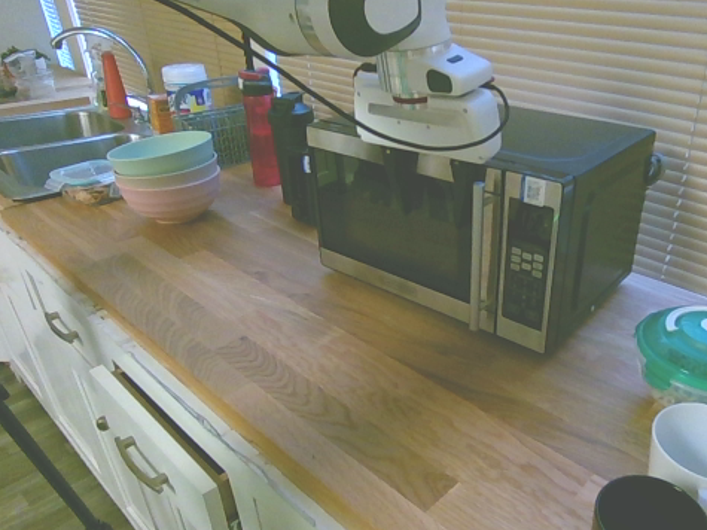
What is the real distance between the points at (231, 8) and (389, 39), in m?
0.154
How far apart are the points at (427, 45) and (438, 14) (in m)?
0.033
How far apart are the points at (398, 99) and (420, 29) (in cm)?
8.6
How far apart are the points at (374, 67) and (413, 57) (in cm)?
9.8
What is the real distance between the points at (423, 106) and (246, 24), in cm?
20.0
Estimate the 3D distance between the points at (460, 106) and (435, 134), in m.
0.059
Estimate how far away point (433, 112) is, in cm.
66.7
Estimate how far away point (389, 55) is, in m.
0.627
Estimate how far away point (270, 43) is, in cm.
61.3
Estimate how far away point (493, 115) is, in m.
0.641
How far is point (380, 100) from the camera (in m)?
0.708
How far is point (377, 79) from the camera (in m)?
0.707
